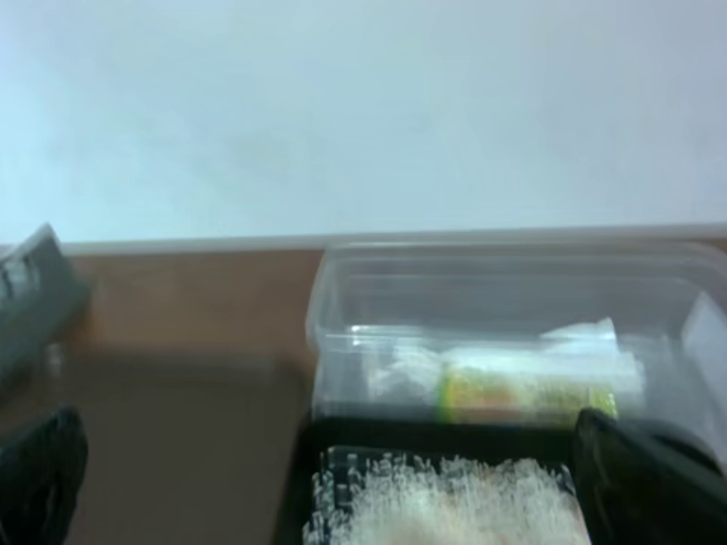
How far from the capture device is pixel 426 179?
2.071 ft

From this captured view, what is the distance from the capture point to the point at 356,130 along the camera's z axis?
23.52 inches

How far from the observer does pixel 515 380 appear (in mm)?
401

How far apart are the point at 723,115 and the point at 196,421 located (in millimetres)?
653

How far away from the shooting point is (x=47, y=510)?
80mm

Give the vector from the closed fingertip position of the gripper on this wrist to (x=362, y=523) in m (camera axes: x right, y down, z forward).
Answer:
(0.008, 0.134, 0.237)

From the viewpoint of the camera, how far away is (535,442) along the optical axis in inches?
14.40

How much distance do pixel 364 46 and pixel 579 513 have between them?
0.485m

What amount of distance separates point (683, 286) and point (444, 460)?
25.0 centimetres

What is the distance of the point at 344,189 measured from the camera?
63.9 centimetres

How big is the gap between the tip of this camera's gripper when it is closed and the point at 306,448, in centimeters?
28.1

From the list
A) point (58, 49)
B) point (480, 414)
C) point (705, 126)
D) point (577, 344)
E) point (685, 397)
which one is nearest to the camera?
point (480, 414)

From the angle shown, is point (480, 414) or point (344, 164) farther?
point (344, 164)

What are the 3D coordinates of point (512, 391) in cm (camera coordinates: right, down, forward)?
(11.6, 9.3, 39.7)

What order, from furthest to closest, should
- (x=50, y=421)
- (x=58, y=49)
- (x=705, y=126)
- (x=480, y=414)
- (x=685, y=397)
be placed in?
(x=705, y=126), (x=58, y=49), (x=685, y=397), (x=480, y=414), (x=50, y=421)

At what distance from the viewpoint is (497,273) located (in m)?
0.445

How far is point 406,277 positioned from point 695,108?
409 millimetres

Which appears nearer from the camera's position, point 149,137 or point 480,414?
point 480,414

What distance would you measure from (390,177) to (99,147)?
0.378 meters

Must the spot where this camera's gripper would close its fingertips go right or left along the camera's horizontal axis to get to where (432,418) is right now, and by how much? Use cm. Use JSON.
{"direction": "right", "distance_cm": 5.9}

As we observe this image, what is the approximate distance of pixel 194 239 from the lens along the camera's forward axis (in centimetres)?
68.0

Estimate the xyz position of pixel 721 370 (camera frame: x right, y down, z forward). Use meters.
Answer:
(0.267, 0.073, 0.389)

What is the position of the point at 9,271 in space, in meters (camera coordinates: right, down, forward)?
(-0.356, -0.001, 0.462)

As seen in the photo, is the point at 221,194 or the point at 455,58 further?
the point at 221,194

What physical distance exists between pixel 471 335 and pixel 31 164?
602 mm

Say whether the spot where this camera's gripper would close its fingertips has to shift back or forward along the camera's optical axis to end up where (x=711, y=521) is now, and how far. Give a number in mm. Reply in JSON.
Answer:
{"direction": "back", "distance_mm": 28}

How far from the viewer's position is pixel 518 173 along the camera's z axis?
2.054 ft
